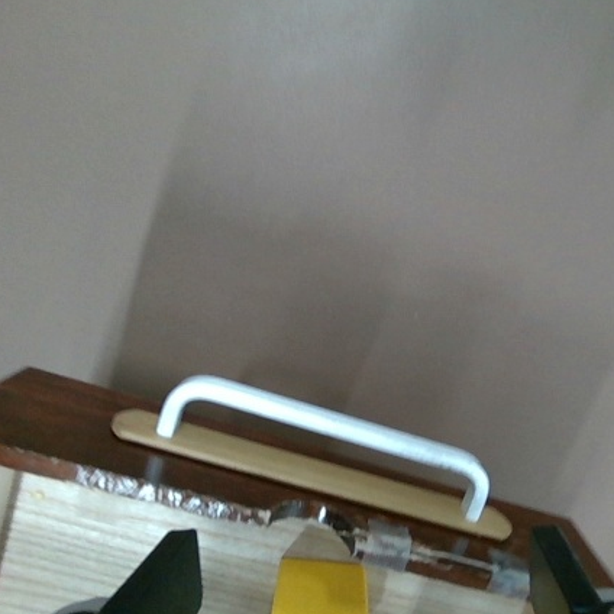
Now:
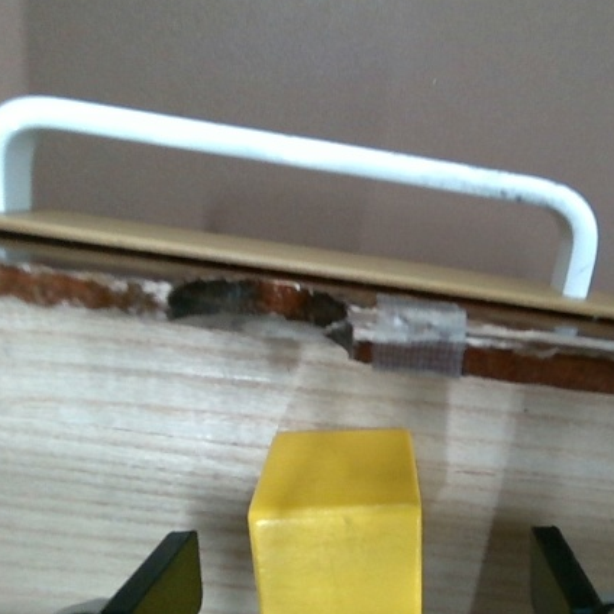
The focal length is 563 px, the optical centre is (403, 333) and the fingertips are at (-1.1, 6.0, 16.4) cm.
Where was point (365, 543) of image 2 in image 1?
out of view
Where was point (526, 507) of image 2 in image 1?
out of view
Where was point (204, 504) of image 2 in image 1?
[225, 595]
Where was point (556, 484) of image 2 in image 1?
[449, 610]
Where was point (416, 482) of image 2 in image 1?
[366, 603]
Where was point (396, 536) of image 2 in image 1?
out of view
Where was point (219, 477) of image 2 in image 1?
[239, 579]
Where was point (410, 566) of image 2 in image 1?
out of view
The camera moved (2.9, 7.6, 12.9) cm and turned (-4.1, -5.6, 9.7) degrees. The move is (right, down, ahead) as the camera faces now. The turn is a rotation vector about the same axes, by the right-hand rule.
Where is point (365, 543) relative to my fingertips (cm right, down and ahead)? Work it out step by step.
Match in image 1: out of view, so can't triangulate
Estimated depth ≈ 15.9 cm
Right of the camera = (x - centre x) × depth / focal length = (365 - 403) × 15.9 / 563 = -1.1 cm
Down from the camera = (y - centre y) × depth / focal length = (543 - 333) × 15.9 / 563 = 5.9 cm
From the fingertips = (right, down, depth) - fingertips = (-1.1, 5.9, 15.9) - (-1.1, 6.0, 16.4) = (0.0, -0.1, -0.5) cm
Between the fingers? yes
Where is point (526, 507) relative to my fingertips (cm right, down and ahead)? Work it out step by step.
Match in image 1: out of view, so can't triangulate
Estimated depth ≈ 21.5 cm
Right of the camera = (x - centre x) × depth / focal length = (526 - 403) × 21.5 / 563 = 4.7 cm
Down from the camera = (y - centre y) × depth / focal length = (507 - 333) × 21.5 / 563 = 6.6 cm
From the fingertips = (right, down, depth) - fingertips = (4.7, 6.6, 21.5) - (-1.1, 6.0, 16.4) = (5.8, 0.6, 5.1) cm
Between the fingers? no
